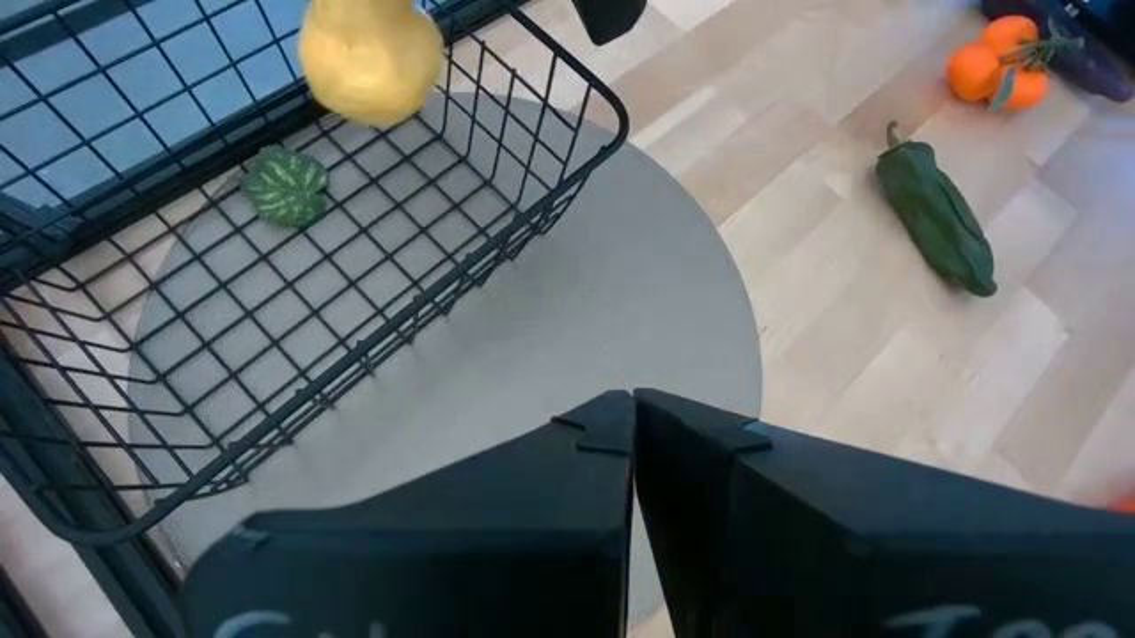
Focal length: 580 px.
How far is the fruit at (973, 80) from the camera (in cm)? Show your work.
True size ~ 4.5 cm
Edge pixels: (973, 45), (973, 100)
Size in pixels = 100 - 45 = 55 px
Distance from the camera = focal length * true size / size in pixels = 580 * 4.5 / 55 = 47.5 cm
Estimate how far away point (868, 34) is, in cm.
51.0
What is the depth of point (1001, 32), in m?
0.497
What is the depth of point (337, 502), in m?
0.320
